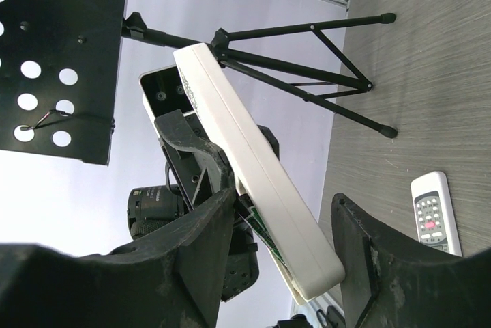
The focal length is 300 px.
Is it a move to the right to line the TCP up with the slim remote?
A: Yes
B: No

A

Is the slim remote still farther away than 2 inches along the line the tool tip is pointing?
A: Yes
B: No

A

